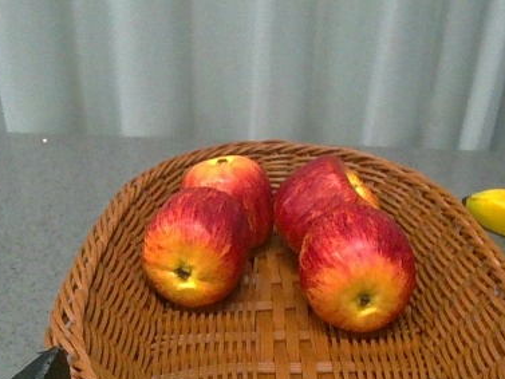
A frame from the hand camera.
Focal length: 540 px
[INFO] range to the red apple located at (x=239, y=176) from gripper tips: 26.9 centimeters
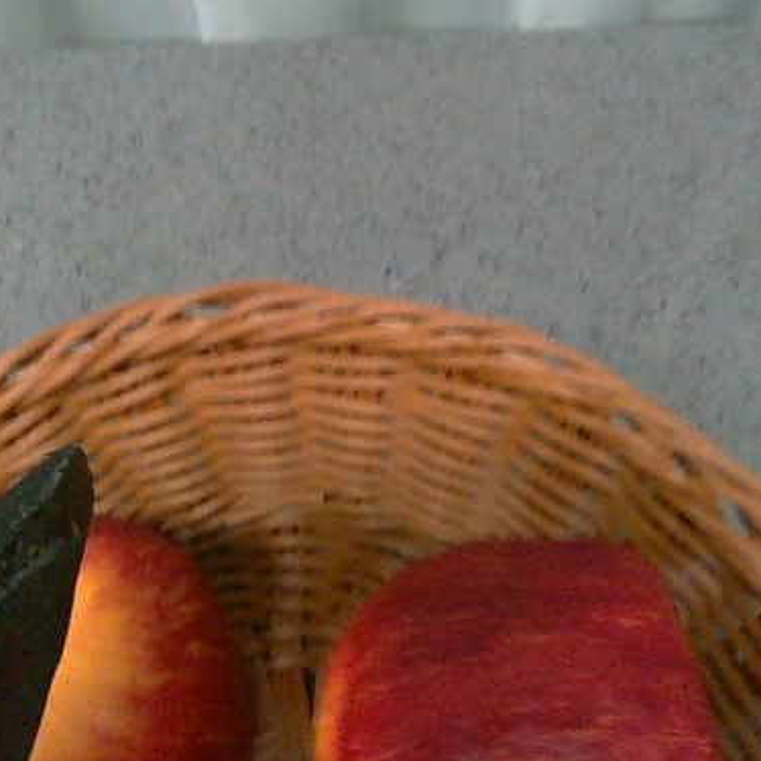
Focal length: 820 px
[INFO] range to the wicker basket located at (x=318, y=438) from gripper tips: 9.2 centimeters
